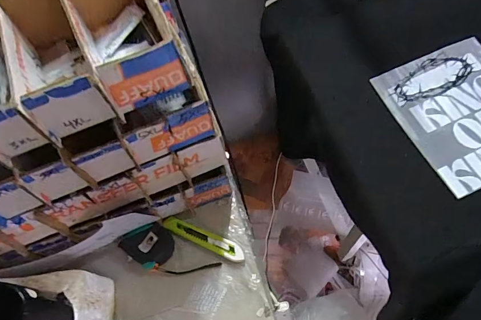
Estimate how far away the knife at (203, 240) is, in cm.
60.4
